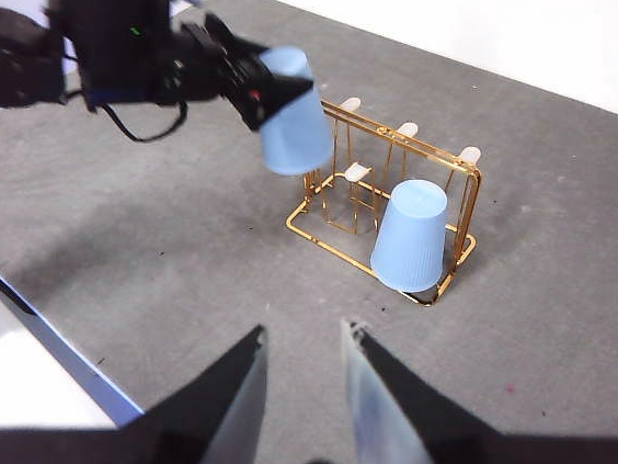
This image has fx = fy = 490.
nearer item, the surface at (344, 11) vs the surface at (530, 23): the surface at (530, 23)
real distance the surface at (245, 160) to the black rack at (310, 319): black rack not visible
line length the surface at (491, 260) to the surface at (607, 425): 21 cm
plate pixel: not in this picture
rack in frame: Y
